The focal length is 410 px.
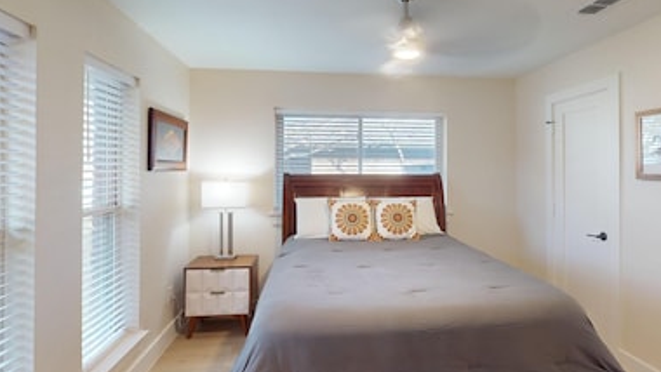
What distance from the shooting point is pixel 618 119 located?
105 inches

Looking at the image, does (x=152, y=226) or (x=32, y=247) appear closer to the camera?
(x=32, y=247)

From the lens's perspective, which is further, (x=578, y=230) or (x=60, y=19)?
(x=578, y=230)

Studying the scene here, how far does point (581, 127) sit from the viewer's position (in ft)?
10.1

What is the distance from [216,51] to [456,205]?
8.76 feet

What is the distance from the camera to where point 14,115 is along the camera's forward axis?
1.76m

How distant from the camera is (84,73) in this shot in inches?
85.3

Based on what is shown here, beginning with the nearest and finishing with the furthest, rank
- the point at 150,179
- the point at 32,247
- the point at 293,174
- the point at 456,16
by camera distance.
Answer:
the point at 32,247
the point at 456,16
the point at 150,179
the point at 293,174

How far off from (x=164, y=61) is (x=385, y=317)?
266 centimetres

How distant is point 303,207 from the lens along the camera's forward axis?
3.71 meters

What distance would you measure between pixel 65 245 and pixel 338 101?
2639 millimetres

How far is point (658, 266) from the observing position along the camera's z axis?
241 cm

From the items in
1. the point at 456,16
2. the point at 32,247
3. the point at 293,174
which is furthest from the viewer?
the point at 293,174

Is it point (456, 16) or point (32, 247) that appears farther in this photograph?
point (456, 16)

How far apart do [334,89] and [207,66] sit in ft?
3.95

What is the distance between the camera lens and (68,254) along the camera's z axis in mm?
2054

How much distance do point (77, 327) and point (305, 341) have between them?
1.25m

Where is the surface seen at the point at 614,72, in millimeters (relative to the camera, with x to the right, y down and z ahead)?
(2000, -802, 2714)

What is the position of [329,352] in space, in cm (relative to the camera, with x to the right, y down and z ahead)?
(0, 63, 161)

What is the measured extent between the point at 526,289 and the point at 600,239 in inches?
57.6

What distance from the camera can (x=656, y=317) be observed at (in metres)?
2.43

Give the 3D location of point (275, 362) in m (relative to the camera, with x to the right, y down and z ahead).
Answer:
(-0.20, 0.66, 1.60)

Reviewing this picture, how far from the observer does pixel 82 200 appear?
2.18 metres
